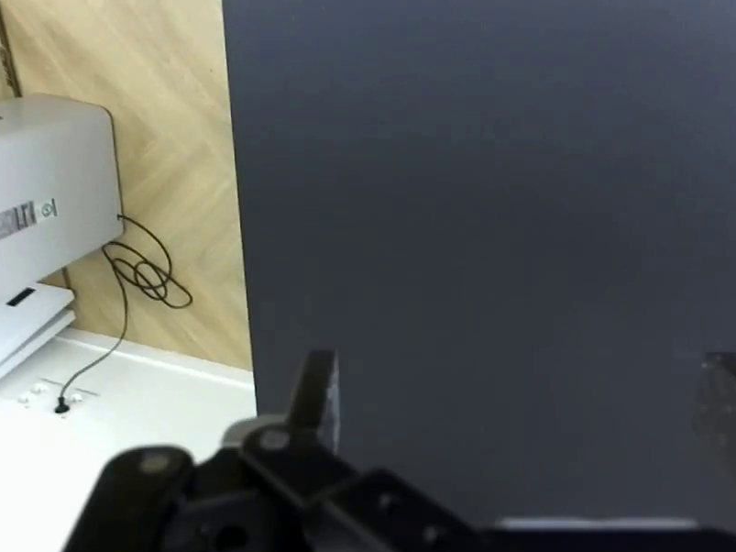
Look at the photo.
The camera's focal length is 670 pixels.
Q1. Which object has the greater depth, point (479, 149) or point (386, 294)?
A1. point (386, 294)

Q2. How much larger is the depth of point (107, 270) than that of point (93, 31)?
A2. 0.29 m

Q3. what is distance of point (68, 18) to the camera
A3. 1.71 m

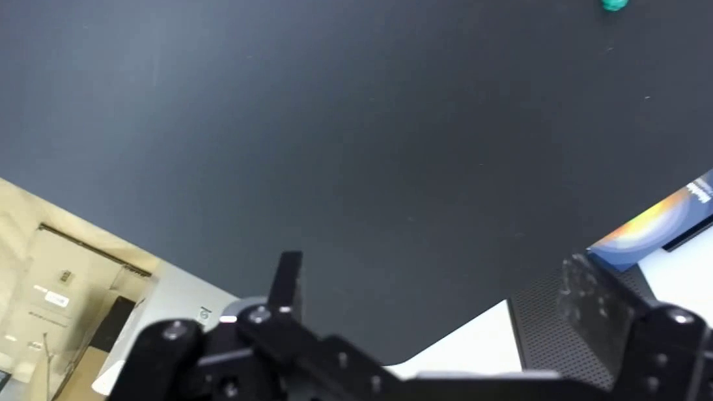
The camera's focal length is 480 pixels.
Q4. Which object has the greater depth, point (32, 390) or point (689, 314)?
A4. point (32, 390)

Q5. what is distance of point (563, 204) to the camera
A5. 0.58 m

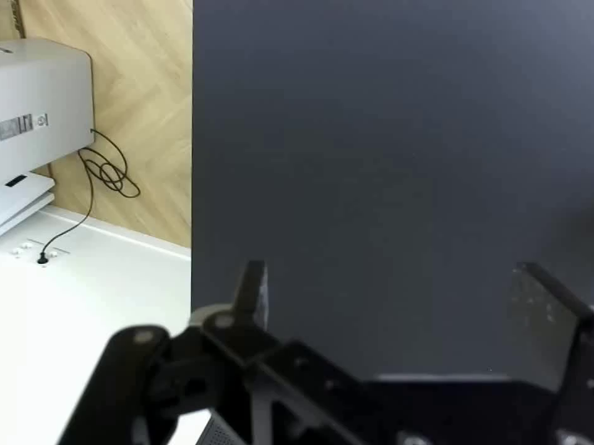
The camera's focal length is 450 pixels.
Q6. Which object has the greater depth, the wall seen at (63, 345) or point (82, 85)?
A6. point (82, 85)

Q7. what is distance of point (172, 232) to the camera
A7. 1.91 m

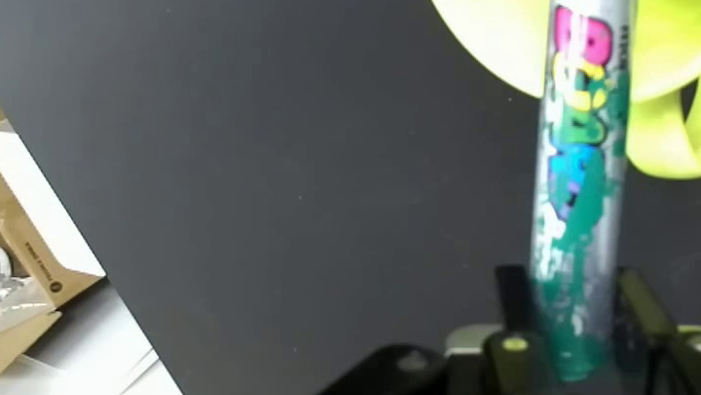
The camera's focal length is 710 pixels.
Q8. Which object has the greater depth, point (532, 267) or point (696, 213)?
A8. point (696, 213)

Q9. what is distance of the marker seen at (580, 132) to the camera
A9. 0.15 m

